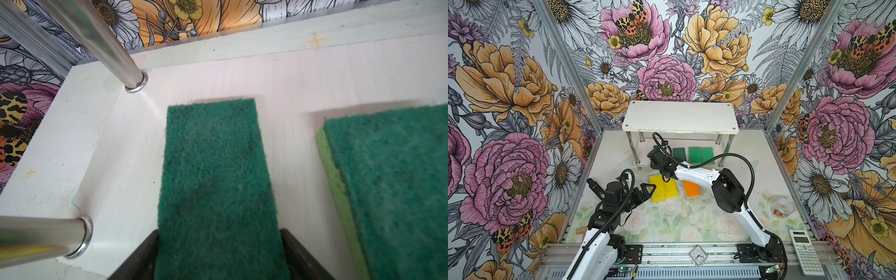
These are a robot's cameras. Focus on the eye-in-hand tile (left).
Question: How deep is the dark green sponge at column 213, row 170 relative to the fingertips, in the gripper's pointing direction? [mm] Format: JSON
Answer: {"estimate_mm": 20}

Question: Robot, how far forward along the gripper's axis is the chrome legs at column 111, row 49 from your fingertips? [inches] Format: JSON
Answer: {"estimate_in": 4.5}

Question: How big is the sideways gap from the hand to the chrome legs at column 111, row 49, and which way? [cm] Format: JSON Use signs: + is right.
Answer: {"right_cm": -10.2}

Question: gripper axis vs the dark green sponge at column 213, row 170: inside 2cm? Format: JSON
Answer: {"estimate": false}

